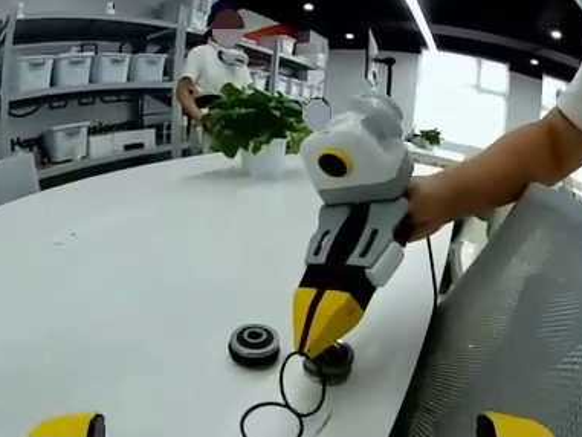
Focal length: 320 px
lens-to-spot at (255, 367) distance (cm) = 25.0
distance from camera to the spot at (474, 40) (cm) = 430.1
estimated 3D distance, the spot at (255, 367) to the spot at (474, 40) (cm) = 607.1
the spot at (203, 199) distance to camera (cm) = 76.0
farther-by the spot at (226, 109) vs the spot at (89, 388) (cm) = 76.5
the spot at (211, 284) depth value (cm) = 38.1
